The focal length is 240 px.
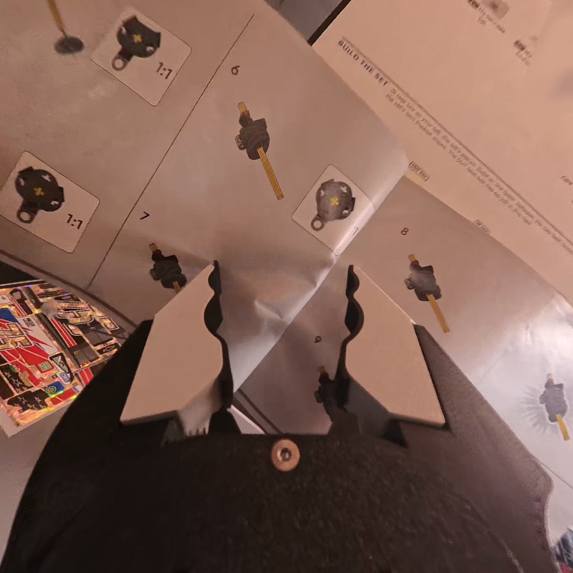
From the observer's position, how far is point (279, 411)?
15.9cm

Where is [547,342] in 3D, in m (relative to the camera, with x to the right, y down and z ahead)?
(0.176, 0.038, 0.162)

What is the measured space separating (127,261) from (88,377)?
0.204m

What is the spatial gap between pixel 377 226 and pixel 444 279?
0.179ft

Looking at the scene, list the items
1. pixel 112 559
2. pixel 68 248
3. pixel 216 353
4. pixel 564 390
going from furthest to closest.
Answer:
pixel 564 390 > pixel 68 248 > pixel 216 353 > pixel 112 559

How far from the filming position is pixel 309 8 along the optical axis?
1.583 m

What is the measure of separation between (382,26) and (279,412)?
0.272 metres

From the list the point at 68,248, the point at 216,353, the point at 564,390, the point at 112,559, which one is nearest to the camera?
the point at 112,559

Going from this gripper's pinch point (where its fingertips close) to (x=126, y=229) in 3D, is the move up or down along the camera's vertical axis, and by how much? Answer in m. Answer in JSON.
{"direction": "up", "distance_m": 0.020}

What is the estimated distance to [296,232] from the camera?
146mm

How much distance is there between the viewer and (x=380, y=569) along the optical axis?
3.7 centimetres

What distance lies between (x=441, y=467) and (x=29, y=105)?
0.229 m

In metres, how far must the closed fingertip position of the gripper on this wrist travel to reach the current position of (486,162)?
0.159

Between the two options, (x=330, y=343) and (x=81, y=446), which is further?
(x=330, y=343)

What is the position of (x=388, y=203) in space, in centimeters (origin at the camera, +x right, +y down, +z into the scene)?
(6.8, -5.5, 16.1)

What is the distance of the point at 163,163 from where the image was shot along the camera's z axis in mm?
140

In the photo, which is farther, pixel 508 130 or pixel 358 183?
pixel 508 130

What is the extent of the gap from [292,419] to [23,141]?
22.1 centimetres

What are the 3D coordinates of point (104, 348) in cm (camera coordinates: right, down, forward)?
(-22.2, 7.6, 29.3)

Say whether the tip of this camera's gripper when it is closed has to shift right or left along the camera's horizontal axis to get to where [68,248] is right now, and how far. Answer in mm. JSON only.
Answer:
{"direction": "left", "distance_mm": 128}

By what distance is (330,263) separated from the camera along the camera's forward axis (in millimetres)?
150

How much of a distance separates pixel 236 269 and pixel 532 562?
0.471 feet

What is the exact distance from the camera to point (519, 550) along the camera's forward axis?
0.135 ft

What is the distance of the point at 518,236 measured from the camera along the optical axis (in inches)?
6.68

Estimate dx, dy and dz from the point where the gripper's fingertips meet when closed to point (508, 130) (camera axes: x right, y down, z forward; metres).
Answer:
(0.157, -0.096, 0.017)

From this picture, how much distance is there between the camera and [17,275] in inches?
11.46

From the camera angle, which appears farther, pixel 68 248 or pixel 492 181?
pixel 492 181
